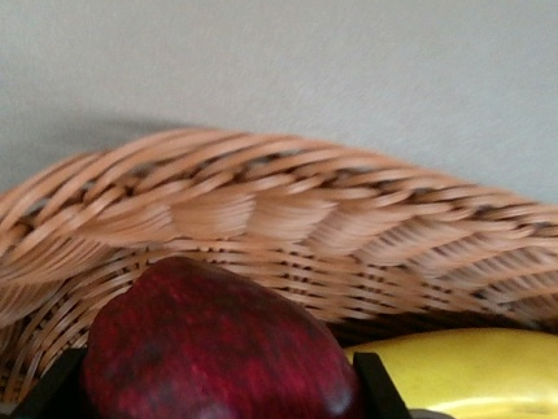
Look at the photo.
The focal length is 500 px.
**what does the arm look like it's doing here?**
It seems to be picking a dark red fruit out of a wicker basket, or placing it in.

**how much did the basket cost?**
Can't tell the basket's price from a photo.

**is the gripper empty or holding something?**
holding something

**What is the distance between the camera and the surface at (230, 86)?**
Approximately 8 inches.

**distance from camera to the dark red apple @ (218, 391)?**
Approximately 4 inches.

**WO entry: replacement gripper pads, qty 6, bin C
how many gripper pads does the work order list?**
The work order lists 6 gripper pads.

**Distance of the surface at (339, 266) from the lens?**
Approximately 8 inches.

